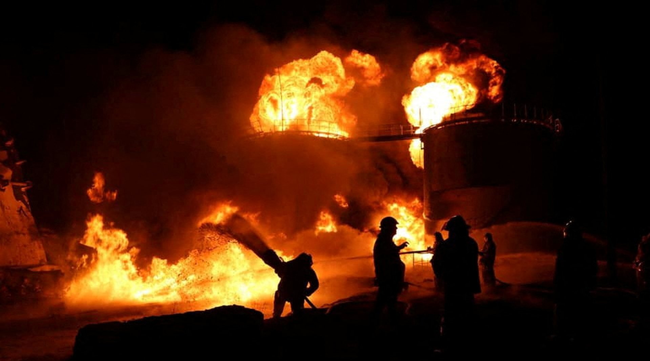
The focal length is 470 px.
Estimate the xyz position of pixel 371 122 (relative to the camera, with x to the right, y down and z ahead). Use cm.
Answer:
(355, -447, 3653)

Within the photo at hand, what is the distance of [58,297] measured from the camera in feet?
57.7

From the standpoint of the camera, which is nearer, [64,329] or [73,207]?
[64,329]

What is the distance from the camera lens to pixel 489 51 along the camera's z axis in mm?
32469

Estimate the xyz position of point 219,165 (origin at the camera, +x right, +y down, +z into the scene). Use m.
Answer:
(-5.49, -0.76, 24.78)

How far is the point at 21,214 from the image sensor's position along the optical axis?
18.3 meters

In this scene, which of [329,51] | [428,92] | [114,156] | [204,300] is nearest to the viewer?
[204,300]

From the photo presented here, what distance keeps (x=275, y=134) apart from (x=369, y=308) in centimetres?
2008

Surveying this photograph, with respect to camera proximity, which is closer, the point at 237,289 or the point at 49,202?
the point at 237,289

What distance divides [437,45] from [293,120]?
11.7 meters

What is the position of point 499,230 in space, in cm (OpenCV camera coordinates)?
(798, 229, 2169)

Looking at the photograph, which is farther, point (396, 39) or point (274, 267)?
point (396, 39)

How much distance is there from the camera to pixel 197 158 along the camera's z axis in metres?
24.3

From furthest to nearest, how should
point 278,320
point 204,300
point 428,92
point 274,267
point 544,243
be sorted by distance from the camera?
1. point 428,92
2. point 544,243
3. point 204,300
4. point 274,267
5. point 278,320

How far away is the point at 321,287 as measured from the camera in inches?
694

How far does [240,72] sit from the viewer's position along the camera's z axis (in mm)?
33438

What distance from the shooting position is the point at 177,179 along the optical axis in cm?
2358

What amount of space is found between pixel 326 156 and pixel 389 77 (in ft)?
34.7

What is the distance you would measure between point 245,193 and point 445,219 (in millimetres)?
10487

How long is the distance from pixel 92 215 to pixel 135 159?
11.6ft

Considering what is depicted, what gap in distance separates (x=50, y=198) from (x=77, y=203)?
186 centimetres

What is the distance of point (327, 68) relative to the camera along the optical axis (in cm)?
3397

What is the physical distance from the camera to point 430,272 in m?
19.7
